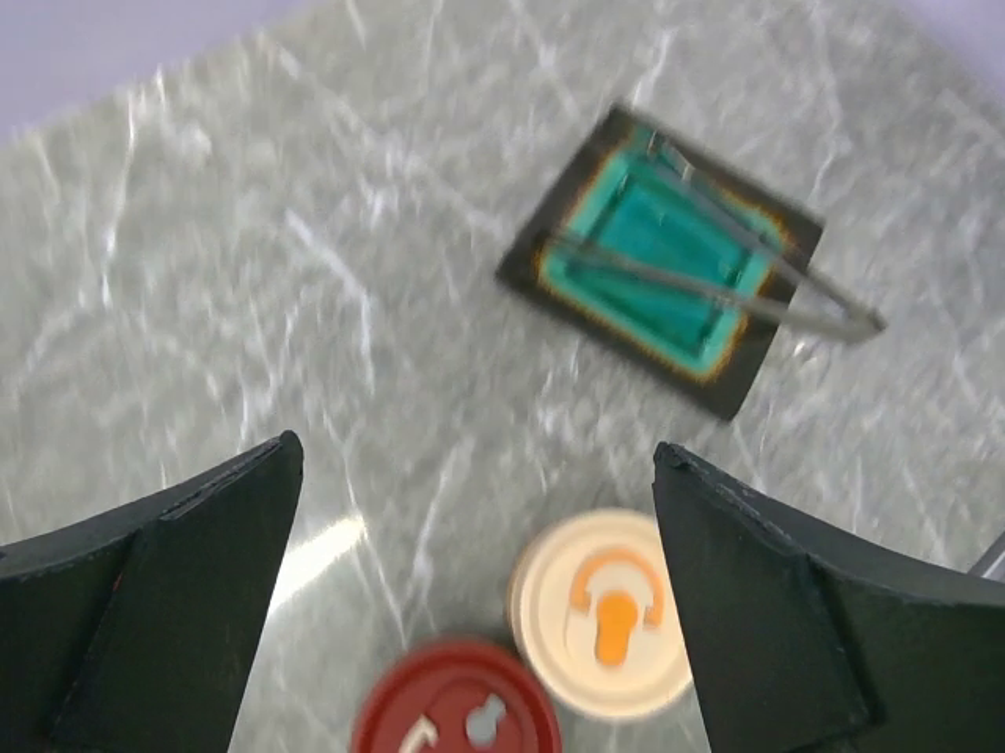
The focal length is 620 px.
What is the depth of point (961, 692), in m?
0.054
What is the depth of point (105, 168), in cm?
46.2
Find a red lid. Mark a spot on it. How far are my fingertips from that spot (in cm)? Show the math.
Where the fingertips would meet: pixel (475, 453), depth ~ 14.9 cm
Red lid: pixel (459, 697), depth ~ 33.5 cm
Ahead = object depth - fingertip depth = 33.5 - 14.9 = 18.6 cm
Right of the fingertips ~ -1.7 cm
Down from the fingertips ~ 15.6 cm
Distance = sqrt(ahead**2 + right**2 + down**2) = sqrt(18.6**2 + (-1.7)**2 + 15.6**2) = 24.3 cm
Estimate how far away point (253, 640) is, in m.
0.123
